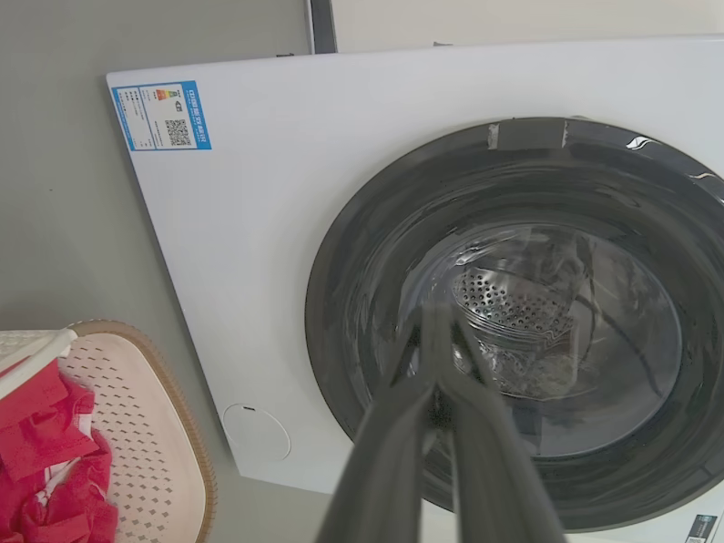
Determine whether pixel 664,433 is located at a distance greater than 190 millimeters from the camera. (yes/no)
Yes

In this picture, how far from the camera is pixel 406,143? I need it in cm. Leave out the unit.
41.8

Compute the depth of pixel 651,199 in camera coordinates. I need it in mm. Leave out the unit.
342

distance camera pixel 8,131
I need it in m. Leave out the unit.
0.452

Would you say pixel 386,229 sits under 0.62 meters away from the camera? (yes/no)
Yes

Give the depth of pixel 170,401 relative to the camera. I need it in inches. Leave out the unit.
17.7

